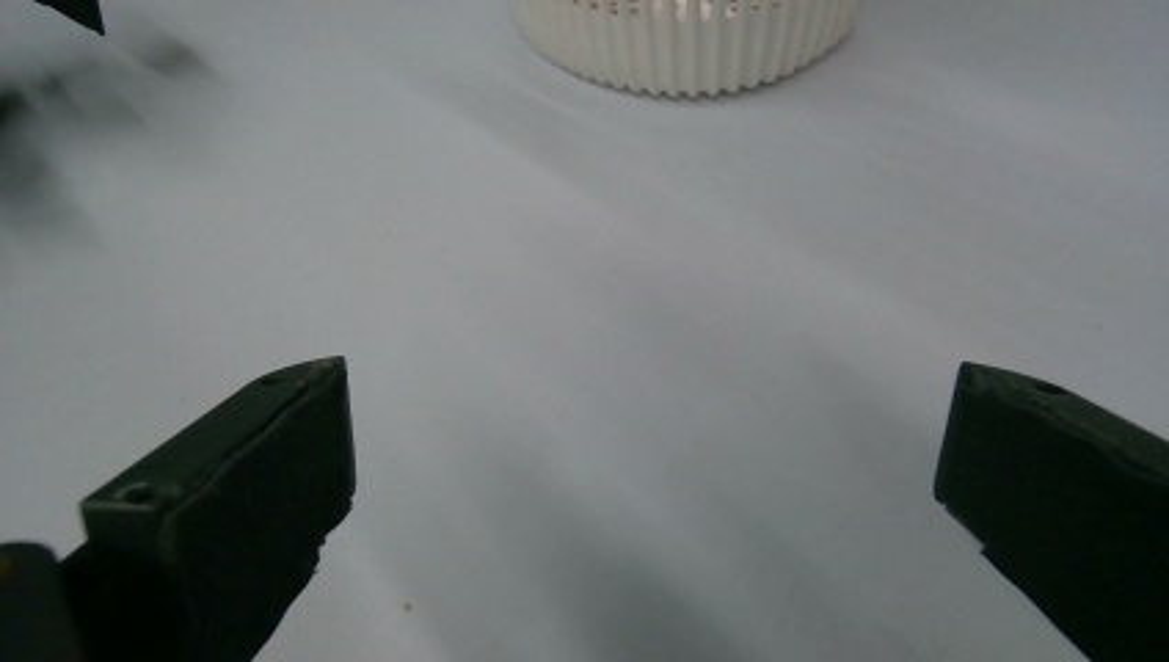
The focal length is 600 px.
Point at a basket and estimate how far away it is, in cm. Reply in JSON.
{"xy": [690, 42], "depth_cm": 20.0}
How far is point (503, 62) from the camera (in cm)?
25.7
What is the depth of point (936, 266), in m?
0.17
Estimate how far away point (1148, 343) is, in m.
0.15
